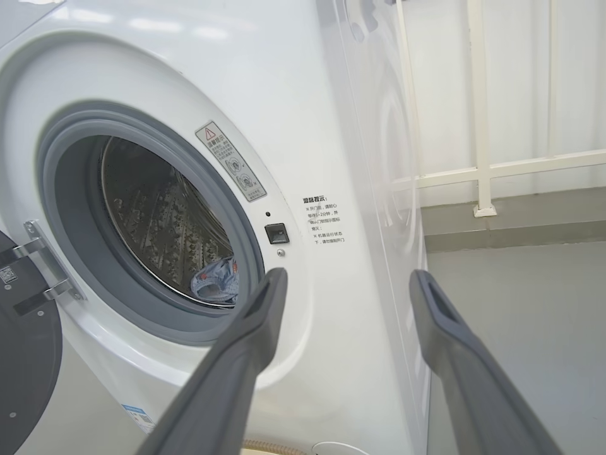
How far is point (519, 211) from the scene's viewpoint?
98.4 cm

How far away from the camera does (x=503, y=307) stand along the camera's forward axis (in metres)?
0.738

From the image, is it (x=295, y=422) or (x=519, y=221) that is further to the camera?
(x=519, y=221)

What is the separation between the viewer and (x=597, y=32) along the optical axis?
28.04 inches

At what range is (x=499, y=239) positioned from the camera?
0.945m

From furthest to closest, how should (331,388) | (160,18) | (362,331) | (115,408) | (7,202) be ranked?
(115,408)
(7,202)
(331,388)
(362,331)
(160,18)

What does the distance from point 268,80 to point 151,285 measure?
0.443 m

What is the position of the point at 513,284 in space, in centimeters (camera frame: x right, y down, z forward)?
(58.8, 15.9, 80.0)

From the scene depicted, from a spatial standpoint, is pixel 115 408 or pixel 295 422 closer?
pixel 295 422

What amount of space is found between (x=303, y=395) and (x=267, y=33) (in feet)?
1.303

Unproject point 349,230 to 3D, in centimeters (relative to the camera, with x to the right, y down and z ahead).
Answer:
(4.2, 0.3, 27.5)

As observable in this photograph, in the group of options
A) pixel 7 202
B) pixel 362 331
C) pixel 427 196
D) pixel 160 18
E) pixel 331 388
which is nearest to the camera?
pixel 160 18

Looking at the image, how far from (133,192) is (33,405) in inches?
14.42

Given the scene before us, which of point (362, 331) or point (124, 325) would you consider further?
point (124, 325)

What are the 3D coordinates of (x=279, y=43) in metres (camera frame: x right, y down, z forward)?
(-0.017, -0.136, 0.229)

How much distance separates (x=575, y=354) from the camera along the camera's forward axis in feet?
1.843

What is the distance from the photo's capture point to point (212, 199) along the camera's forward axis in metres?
0.336

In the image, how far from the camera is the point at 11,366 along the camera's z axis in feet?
1.540

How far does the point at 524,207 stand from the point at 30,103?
1243 mm

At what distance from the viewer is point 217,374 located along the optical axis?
69mm

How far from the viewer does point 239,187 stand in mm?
321

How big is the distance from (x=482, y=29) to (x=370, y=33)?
63.0cm

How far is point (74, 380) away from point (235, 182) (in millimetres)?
1038
